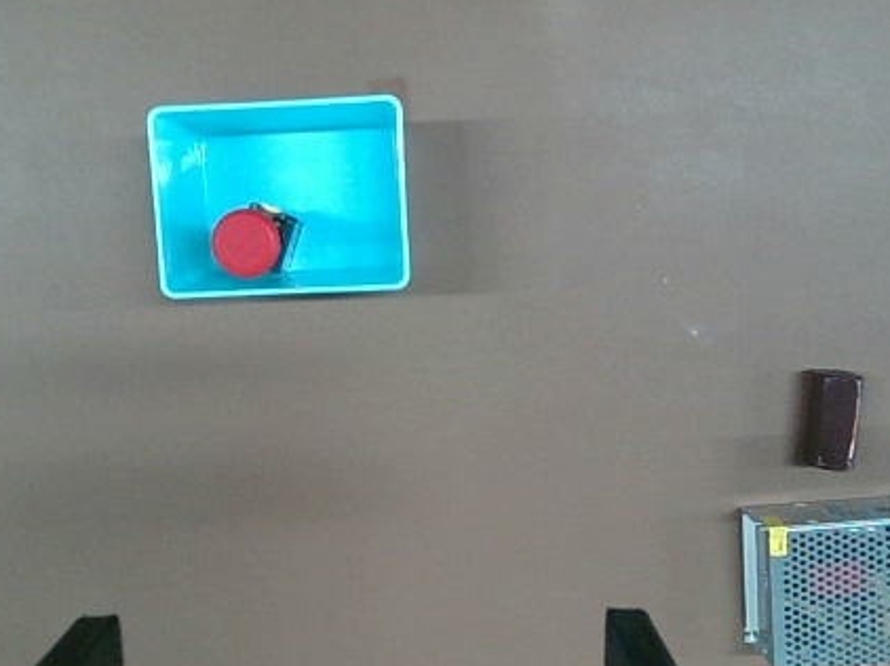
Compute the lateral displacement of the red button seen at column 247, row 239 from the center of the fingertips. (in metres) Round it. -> 0.09 metres to the left
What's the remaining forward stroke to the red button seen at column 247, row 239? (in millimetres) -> approximately 307 millimetres
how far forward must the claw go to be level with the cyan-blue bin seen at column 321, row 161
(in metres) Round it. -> approximately 0.38 metres
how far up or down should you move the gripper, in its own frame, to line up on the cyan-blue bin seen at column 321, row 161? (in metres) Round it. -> 0.13 metres up
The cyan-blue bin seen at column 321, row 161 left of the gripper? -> yes
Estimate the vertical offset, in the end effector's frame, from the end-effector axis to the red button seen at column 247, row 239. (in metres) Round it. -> 0.08 metres up
